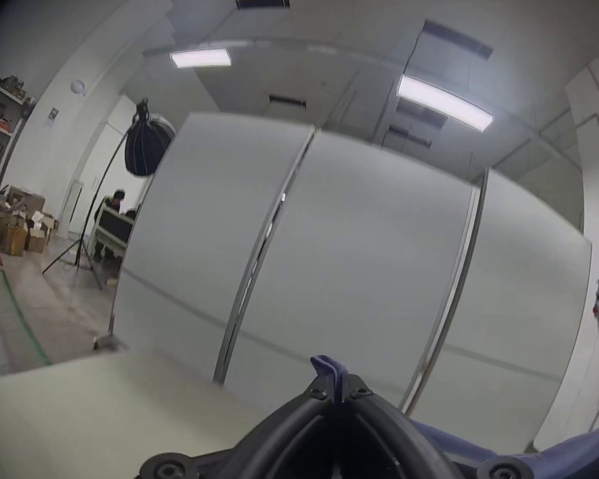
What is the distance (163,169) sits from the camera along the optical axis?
1.461m

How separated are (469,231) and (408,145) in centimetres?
622.6

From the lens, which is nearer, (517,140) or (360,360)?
(360,360)

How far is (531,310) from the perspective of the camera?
2.889 feet

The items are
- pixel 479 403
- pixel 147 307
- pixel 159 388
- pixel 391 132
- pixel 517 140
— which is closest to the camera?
pixel 159 388

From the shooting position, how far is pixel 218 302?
1203mm

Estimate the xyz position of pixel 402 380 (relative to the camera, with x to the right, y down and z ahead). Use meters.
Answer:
(0.499, 0.696, 0.971)

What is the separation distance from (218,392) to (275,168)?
1105 millimetres

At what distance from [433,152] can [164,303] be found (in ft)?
23.420

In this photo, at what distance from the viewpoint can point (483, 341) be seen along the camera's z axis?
0.912 metres

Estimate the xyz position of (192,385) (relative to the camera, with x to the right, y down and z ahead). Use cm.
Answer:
(-41.2, 50.5, 71.4)

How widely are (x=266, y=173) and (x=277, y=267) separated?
1.708 ft

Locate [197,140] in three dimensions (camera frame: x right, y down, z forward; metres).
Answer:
(-0.687, -0.670, 1.457)

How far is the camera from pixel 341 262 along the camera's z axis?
1146mm

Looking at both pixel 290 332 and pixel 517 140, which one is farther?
pixel 517 140

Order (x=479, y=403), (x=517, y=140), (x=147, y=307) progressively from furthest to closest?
(x=517, y=140) → (x=147, y=307) → (x=479, y=403)

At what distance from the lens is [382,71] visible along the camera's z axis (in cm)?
415.3

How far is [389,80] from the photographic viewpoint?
14.227ft

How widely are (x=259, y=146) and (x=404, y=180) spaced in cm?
83.2

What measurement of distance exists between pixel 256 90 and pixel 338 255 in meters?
7.189

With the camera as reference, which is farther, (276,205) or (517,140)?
(517,140)

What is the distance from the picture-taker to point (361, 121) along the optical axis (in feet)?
20.131

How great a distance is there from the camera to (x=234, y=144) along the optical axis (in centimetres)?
138.8
